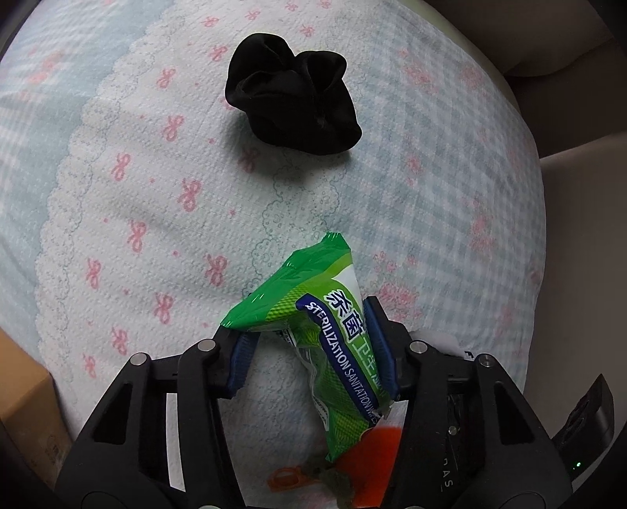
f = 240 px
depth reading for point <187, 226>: 4.3 inches
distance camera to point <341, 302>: 3.4 inches
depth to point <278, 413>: 4.6 inches
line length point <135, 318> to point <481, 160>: 11.7 inches
